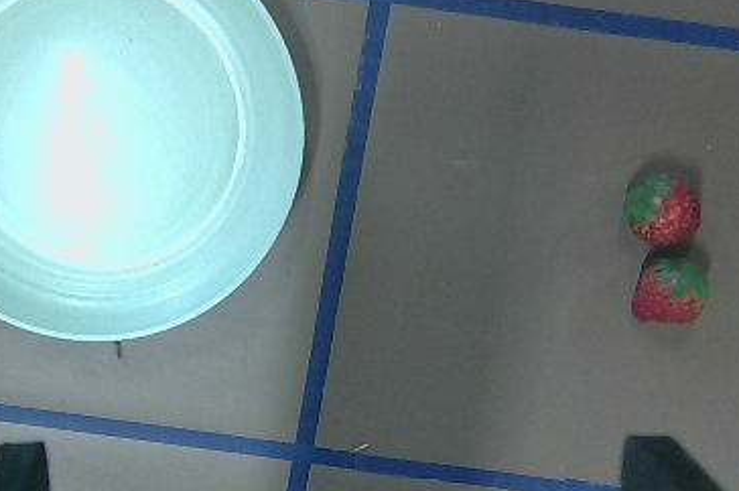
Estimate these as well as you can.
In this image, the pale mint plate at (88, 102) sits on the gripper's left.
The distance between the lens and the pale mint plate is forty-four centimetres.
